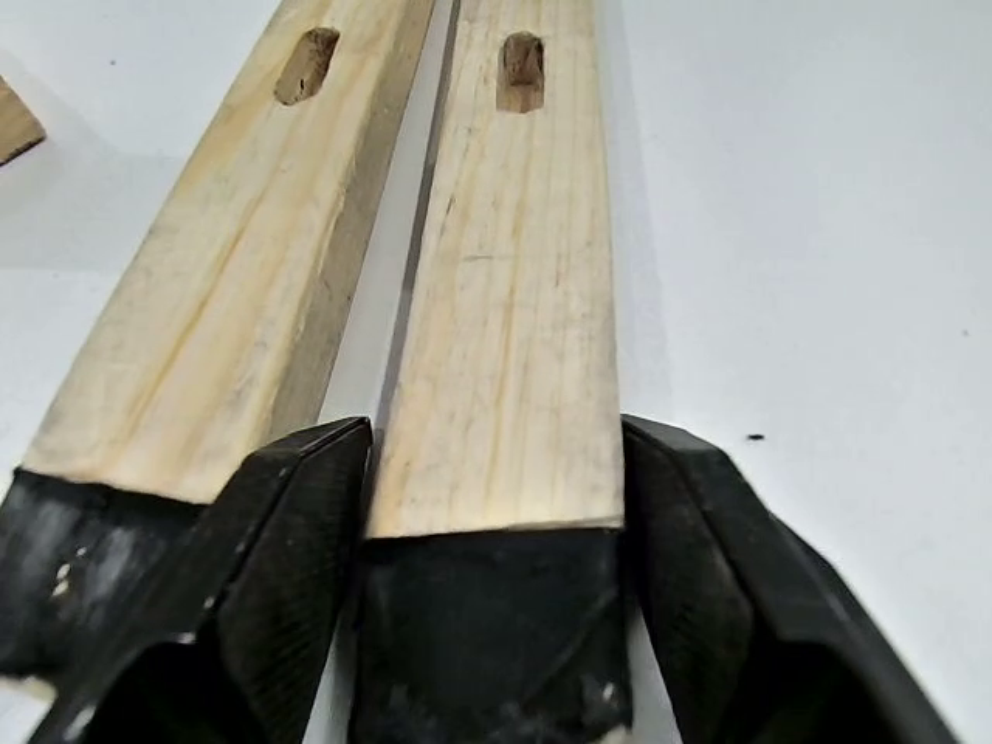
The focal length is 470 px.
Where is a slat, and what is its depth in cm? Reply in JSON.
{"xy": [205, 360], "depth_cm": 9.0}
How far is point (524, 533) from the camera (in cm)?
7.3
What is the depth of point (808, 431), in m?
0.10
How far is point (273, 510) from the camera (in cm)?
6.1
